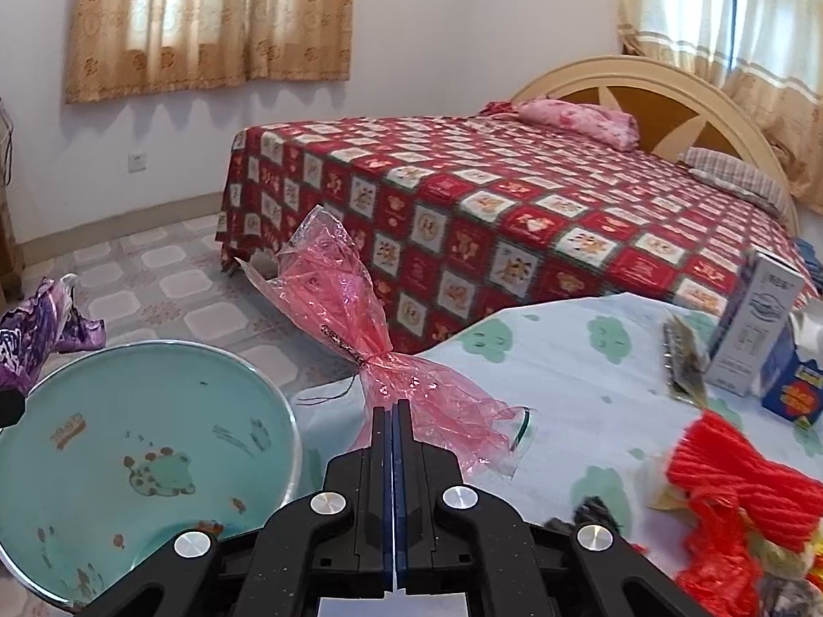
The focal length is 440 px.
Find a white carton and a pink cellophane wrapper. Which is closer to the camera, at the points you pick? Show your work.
White carton: pixel (731, 342), depth ~ 29.5 cm
Pink cellophane wrapper: pixel (324, 288), depth ~ 15.0 cm
Compare the depths: 15.0 < 29.5
Closer: pink cellophane wrapper
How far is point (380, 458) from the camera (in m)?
0.096
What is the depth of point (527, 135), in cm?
168.6
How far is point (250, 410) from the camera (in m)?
0.312
